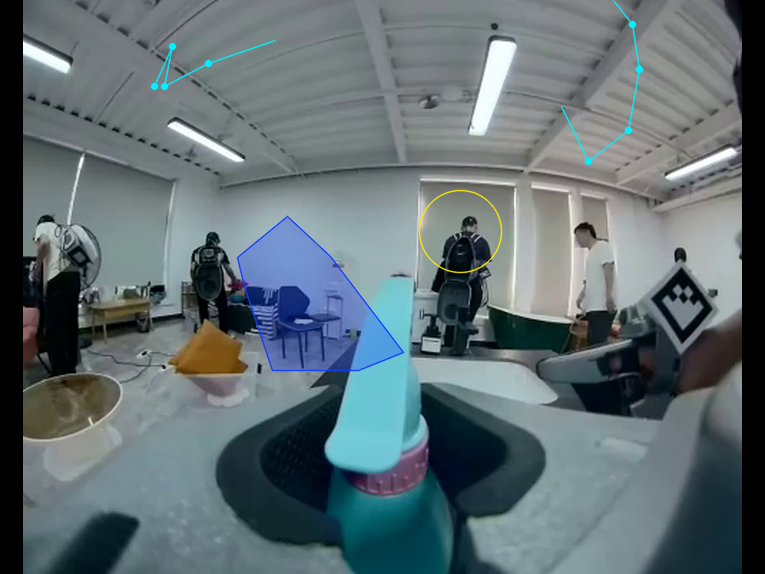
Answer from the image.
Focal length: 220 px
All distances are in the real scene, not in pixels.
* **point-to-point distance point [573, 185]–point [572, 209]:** 0.44 meters
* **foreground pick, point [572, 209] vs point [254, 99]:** point [254, 99]
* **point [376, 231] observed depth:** 3.33 meters
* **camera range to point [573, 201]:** 2.79 meters
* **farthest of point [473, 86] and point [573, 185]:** point [573, 185]
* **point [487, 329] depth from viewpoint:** 2.95 meters
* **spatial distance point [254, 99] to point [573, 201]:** 4.84 meters
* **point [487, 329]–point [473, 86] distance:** 2.97 meters
